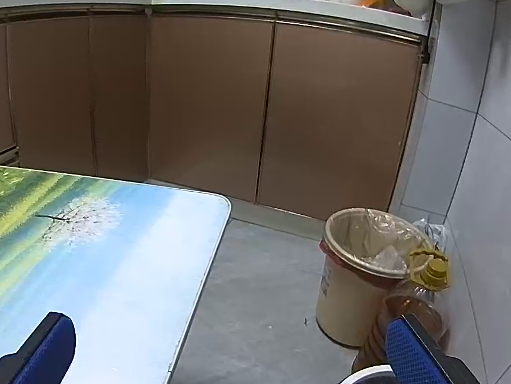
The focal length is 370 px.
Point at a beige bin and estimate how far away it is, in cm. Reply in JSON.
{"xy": [360, 272], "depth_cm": 73.7}
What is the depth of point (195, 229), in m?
0.453
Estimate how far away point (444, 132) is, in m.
0.801
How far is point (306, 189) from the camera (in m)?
1.208
